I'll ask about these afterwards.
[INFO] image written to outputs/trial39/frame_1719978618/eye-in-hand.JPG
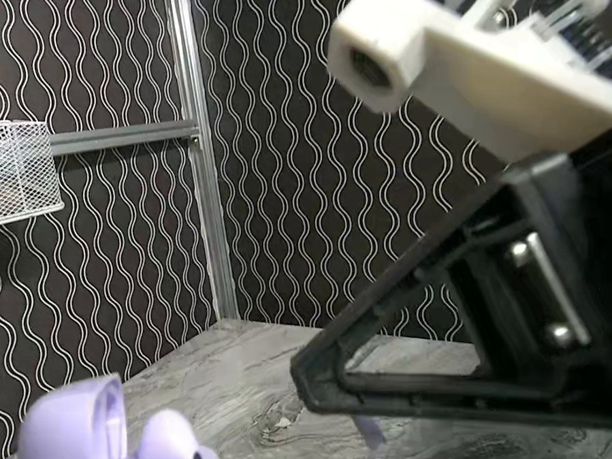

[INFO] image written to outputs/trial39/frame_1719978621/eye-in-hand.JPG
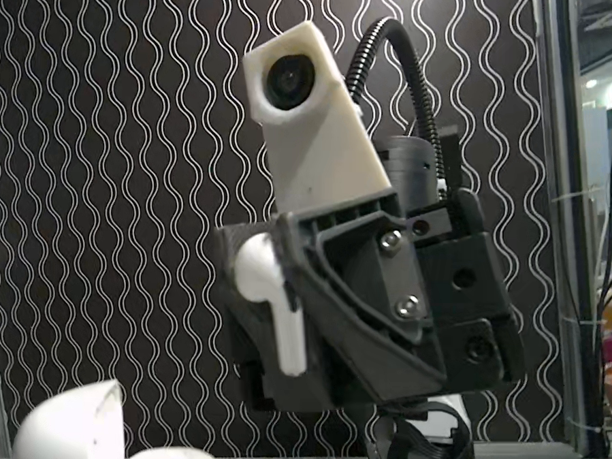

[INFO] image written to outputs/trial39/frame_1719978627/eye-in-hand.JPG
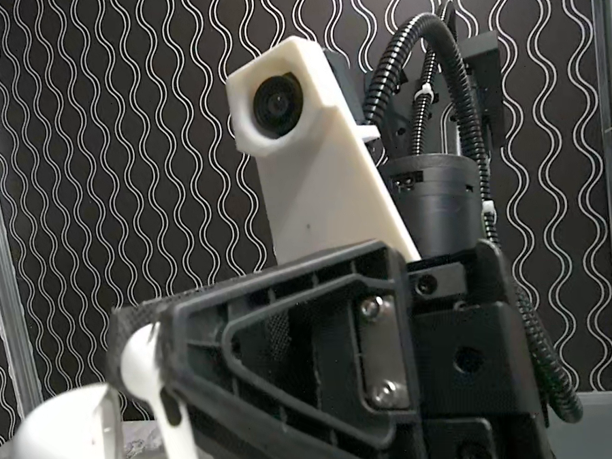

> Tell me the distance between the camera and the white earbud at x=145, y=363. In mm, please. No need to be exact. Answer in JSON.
{"estimate_mm": 81}
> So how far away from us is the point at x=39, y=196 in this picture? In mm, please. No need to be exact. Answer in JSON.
{"estimate_mm": 816}
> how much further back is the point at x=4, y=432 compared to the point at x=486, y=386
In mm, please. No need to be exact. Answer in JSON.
{"estimate_mm": 641}
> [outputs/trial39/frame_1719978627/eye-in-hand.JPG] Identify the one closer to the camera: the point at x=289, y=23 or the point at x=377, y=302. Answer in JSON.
{"estimate": "point at x=377, y=302"}
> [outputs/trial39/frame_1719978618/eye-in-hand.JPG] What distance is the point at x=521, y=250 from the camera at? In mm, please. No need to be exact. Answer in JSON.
{"estimate_mm": 138}
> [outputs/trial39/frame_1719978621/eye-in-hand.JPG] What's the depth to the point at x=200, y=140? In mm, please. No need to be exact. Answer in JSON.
{"estimate_mm": 776}
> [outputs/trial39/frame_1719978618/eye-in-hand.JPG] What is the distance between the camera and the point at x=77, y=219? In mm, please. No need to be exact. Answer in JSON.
{"estimate_mm": 714}
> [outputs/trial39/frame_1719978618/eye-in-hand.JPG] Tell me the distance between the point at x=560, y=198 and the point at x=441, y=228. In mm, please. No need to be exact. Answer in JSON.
{"estimate_mm": 27}
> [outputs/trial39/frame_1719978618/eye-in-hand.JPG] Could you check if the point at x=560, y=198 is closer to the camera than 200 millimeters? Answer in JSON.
{"estimate": true}
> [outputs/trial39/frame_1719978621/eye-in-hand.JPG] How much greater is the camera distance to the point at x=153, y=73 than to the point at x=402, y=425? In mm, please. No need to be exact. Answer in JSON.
{"estimate_mm": 300}
